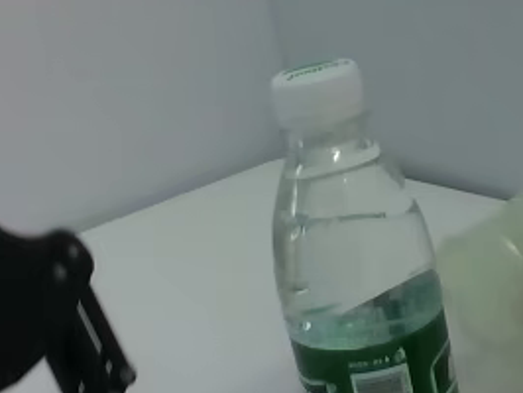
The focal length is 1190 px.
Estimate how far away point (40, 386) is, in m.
0.66
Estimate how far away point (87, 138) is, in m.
0.92
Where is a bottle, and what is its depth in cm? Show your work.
Position in the image: (354, 264)
Opposite edges: (284, 314), (438, 282)
Size in pixels = √((438 − 284)² + (314 − 282)²) = 157 px
Physical size ≈ 5.8 cm
Distance from the camera = focal length × physical size ÷ size in pixels = 1190 × 5.8 ÷ 157 = 44.0 cm
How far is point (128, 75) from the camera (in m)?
0.93
